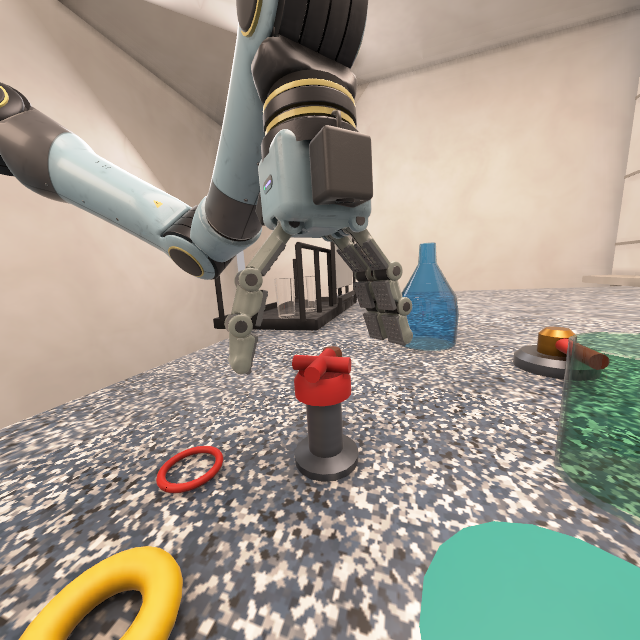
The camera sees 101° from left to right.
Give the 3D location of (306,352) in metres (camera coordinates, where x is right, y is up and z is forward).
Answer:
(-0.026, -0.062, 0.502)

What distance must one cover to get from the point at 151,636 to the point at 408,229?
2254 mm

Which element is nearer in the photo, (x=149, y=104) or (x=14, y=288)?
(x=14, y=288)

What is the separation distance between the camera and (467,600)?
67 mm

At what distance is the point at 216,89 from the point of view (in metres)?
1.94

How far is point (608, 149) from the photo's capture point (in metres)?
1.63

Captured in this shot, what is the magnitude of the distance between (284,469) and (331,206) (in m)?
0.20

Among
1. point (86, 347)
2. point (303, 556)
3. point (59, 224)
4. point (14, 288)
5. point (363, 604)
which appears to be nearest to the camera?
point (363, 604)

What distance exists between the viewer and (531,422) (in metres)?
0.25

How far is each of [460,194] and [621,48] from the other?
3.512 feet

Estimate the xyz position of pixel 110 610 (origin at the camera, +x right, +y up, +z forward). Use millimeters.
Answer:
(-97, -135, 122)

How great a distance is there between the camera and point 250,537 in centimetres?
15.2

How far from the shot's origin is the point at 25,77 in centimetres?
116.8

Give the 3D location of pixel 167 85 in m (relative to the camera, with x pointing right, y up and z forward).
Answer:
(-1.085, 1.669, 1.865)

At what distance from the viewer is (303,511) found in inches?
6.57

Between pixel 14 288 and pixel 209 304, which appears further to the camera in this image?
pixel 209 304

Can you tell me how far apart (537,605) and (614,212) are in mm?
2550

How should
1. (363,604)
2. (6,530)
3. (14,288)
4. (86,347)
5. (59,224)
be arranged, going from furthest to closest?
(86,347), (59,224), (14,288), (6,530), (363,604)

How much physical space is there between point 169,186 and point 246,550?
2299mm

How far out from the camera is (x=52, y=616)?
10.8cm

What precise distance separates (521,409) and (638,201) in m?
2.03

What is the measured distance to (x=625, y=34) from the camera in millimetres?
1519

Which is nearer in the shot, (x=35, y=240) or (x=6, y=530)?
(x=6, y=530)
